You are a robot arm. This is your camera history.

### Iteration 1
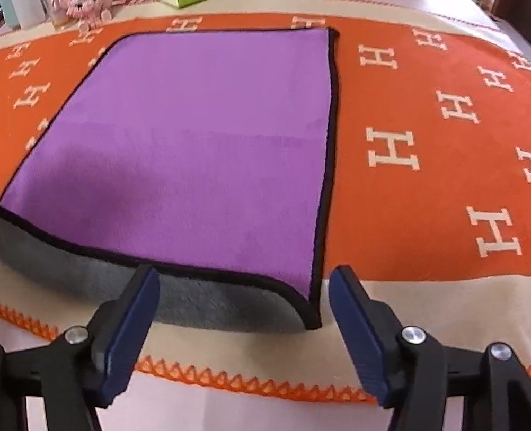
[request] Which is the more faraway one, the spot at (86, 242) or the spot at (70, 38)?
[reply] spot at (70, 38)

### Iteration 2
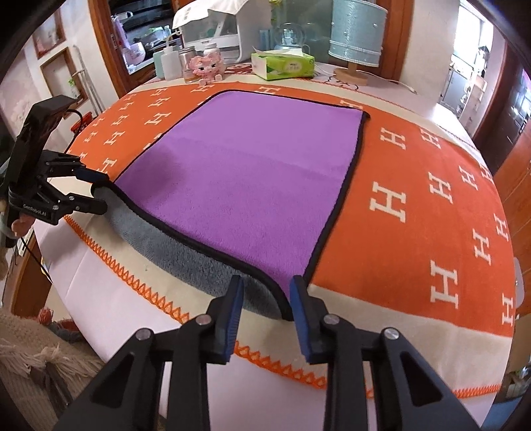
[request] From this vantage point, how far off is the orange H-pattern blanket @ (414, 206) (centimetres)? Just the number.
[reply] 19.4
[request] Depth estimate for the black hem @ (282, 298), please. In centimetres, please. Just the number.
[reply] 12.6
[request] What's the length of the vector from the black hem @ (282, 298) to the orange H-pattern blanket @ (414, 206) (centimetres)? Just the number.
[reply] 19.3

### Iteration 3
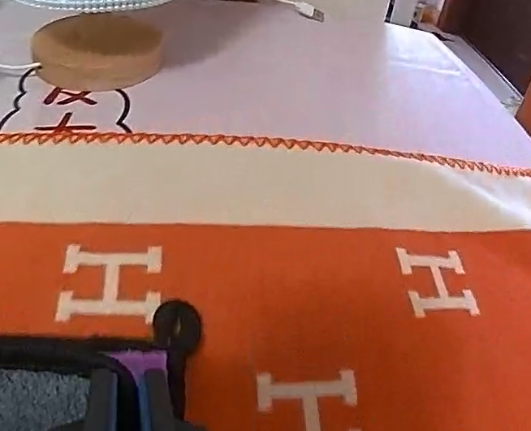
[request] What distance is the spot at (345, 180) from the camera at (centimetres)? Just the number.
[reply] 30.5
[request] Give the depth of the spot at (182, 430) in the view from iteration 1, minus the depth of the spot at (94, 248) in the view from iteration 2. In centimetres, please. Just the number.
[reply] -3.0
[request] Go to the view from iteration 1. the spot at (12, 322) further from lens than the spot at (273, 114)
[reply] No.
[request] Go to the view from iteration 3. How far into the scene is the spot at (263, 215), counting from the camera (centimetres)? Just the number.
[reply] 26.7
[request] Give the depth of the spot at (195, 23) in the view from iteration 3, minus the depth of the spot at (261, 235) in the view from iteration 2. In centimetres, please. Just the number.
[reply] 24.8
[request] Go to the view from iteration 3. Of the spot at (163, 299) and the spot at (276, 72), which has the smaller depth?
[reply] spot at (163, 299)
